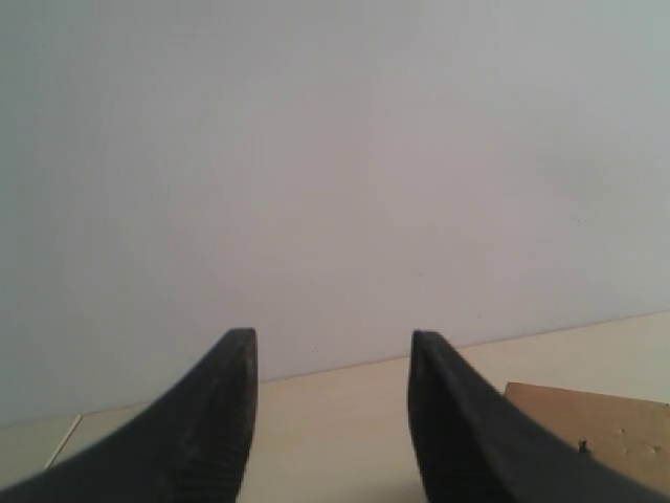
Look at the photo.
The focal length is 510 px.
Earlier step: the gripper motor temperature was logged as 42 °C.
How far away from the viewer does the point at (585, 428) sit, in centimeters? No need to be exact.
It's about 42 centimeters away.
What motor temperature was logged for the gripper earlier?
42 °C
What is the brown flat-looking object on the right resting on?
It appears to be resting on the pale, light-coloured surface.
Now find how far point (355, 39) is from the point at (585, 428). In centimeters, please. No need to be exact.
My estimate is 46 centimeters.
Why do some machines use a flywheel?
A flywheel stores rotational energy and helps keep the machine's speed steady.
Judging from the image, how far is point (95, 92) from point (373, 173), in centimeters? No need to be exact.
Around 35 centimeters.
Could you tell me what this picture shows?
Two dark, blurry gripper fingers reach over a pale surface in front of a plain light wall, with a brown object at the lower right and a thin pale strip at the lower left.
